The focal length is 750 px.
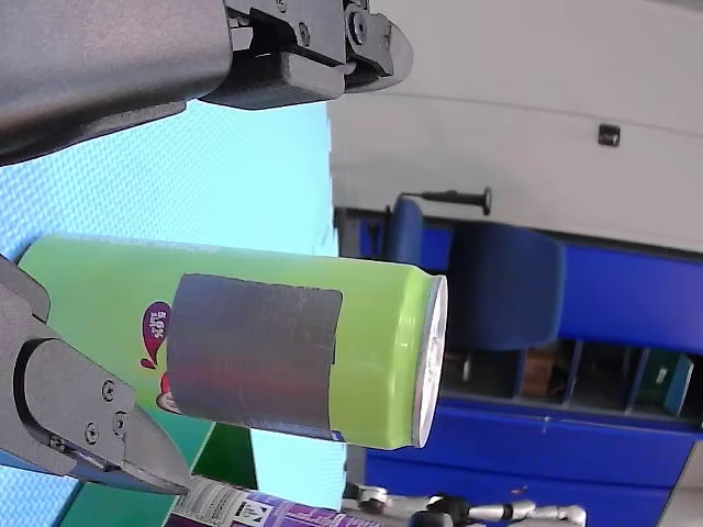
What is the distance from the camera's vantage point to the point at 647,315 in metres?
2.57

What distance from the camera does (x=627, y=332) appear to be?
8.609ft

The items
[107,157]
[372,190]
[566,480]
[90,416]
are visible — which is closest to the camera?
[90,416]

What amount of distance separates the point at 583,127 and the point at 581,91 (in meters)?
0.13

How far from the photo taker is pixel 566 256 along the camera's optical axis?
2550 mm

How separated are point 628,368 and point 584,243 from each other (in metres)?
0.71

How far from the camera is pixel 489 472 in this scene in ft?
10.03

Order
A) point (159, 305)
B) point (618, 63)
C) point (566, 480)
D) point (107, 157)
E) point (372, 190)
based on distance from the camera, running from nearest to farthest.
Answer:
point (159, 305), point (107, 157), point (618, 63), point (372, 190), point (566, 480)

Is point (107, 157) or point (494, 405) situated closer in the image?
point (107, 157)

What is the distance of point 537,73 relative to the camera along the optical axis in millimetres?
2249

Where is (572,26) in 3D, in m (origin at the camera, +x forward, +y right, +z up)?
(2.131, 0.906, 0.911)

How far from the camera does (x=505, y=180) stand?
8.127ft

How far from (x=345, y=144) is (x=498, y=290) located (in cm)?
74.3

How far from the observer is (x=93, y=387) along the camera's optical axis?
11.3cm

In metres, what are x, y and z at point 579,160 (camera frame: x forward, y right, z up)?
(2.369, 0.973, 0.490)

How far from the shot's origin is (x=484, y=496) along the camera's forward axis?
10.289ft

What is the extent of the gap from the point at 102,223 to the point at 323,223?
383mm

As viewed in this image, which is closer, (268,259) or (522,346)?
(268,259)

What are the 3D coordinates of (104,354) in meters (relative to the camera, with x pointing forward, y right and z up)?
(0.226, -0.061, -0.016)

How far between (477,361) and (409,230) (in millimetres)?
1093

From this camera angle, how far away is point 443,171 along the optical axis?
8.261 feet

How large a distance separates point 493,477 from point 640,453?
2.248 ft
